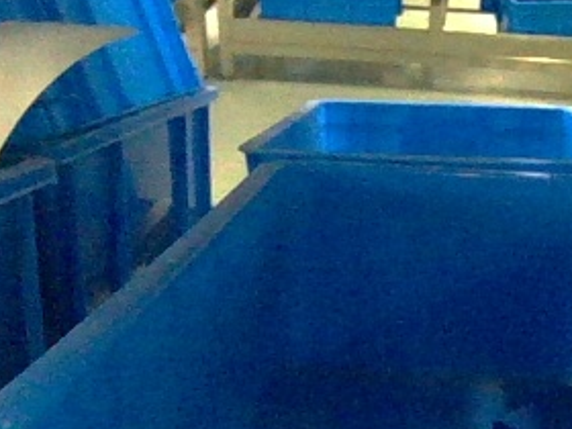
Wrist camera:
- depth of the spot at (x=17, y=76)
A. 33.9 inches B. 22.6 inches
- B.
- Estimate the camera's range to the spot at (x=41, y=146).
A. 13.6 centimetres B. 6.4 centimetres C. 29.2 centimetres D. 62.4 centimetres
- D.
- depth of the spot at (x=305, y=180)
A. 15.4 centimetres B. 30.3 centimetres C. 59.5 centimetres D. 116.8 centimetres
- C.
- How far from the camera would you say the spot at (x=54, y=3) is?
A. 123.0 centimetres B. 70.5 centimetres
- B.
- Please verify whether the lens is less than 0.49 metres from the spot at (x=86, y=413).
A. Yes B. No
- A.
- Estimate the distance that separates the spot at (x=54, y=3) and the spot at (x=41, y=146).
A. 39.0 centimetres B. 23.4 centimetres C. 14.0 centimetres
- C.
